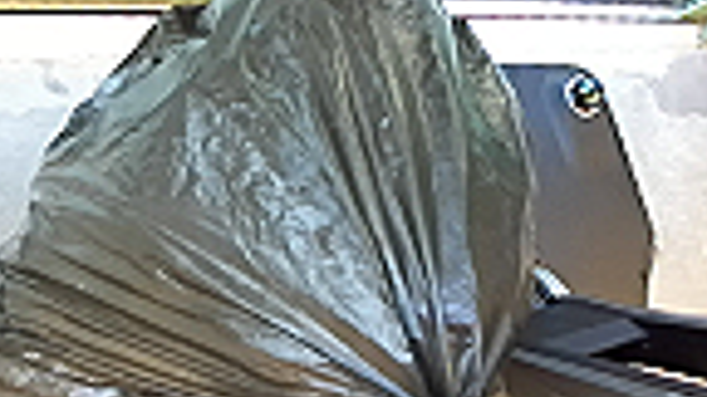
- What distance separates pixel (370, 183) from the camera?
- around 13.9 centimetres
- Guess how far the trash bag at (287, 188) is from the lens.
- around 14.0 centimetres
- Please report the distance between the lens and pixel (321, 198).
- around 13.5 centimetres
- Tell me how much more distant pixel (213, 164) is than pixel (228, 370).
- around 2.8 centimetres
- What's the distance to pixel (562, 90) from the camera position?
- around 59.6 centimetres
